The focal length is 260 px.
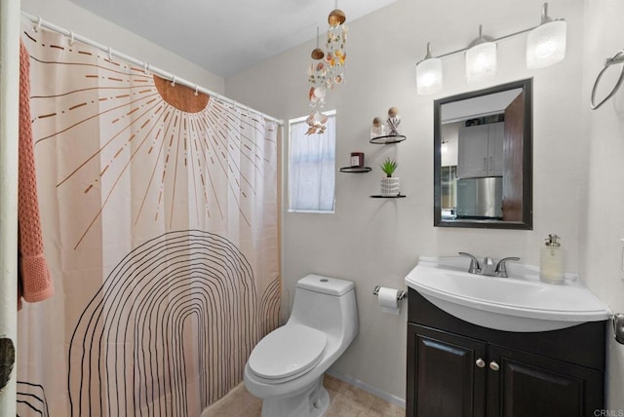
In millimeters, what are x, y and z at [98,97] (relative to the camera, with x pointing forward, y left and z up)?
(1099, 914, 475)

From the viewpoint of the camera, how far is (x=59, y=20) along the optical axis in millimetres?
1466

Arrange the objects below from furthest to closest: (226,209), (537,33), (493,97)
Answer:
(226,209), (493,97), (537,33)

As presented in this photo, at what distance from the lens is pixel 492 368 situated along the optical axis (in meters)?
1.02

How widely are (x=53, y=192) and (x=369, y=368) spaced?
1901 mm

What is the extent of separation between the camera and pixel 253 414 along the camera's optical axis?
1.52 m

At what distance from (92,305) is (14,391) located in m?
0.93

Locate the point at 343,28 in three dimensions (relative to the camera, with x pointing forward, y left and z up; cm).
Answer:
(119, -15, 83)

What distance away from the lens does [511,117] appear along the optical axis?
49.6 inches

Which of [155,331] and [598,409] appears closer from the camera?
[598,409]

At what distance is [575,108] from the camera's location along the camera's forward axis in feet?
3.70

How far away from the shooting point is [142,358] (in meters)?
1.27

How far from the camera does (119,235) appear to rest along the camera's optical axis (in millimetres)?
1173

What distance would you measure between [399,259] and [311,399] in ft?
3.25

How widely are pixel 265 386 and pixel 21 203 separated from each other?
3.73 ft

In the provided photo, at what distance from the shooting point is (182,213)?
143 centimetres

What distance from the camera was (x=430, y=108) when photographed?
145cm

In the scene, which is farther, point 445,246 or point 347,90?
point 347,90

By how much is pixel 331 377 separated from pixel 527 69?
7.03ft

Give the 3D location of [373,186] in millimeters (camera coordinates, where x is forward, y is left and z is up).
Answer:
(1634, -395, 140)

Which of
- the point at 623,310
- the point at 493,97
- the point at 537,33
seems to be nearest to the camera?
the point at 623,310
